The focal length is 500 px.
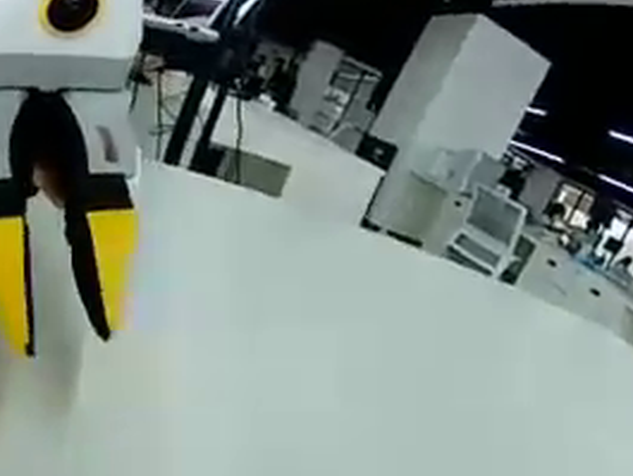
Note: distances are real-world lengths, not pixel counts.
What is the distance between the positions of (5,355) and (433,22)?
5.864 metres

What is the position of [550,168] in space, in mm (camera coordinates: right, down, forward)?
(2569, -890, 5265)

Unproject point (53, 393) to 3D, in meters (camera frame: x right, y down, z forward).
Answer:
(-0.100, 0.050, 0.165)

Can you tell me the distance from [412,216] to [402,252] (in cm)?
426.0

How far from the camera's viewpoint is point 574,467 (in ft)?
0.837

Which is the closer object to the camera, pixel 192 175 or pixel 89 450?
pixel 89 450

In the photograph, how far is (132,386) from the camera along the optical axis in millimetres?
188

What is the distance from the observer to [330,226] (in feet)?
2.129

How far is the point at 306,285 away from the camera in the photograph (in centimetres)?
38.4

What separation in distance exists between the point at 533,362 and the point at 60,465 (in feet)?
1.390

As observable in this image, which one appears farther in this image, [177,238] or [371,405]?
[177,238]

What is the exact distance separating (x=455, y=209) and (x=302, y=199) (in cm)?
204.5

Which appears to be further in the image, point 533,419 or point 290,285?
point 290,285

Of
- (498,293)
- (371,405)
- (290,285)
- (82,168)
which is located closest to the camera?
(82,168)

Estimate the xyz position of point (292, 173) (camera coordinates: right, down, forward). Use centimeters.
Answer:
(-10.5, -27.5, 213.5)

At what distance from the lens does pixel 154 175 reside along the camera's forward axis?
551mm

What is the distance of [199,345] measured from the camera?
239 mm

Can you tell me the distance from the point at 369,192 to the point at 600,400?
1.841 meters

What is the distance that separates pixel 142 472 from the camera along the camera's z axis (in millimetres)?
145

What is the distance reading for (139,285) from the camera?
27.6 cm

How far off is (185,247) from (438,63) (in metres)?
5.047

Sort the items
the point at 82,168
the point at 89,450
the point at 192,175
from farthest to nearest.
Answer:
1. the point at 192,175
2. the point at 82,168
3. the point at 89,450

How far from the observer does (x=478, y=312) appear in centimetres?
53.2
